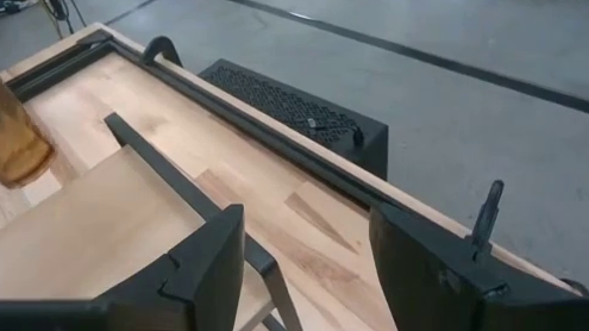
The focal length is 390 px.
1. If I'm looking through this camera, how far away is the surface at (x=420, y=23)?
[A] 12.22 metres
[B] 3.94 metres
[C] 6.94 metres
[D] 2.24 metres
D
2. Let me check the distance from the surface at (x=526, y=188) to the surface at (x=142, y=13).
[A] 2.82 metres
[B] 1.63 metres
A
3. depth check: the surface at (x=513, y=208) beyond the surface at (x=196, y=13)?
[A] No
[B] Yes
A
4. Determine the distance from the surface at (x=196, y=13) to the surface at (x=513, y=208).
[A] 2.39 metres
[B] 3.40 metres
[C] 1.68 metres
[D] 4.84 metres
A
